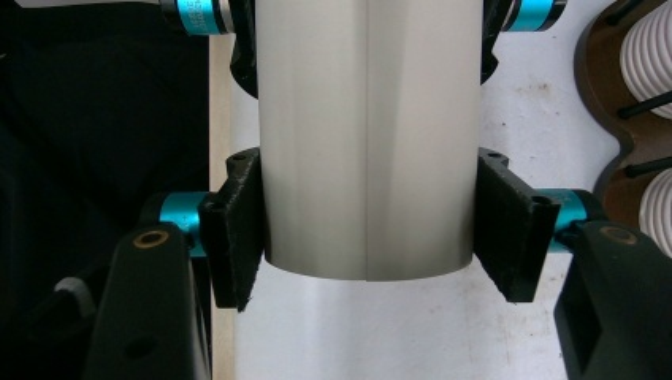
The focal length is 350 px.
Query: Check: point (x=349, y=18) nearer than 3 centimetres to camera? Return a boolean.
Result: False
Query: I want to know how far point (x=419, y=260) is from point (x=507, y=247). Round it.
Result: About 2 centimetres apart.
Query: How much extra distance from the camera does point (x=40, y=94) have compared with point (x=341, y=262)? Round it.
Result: Estimated 26 centimetres.
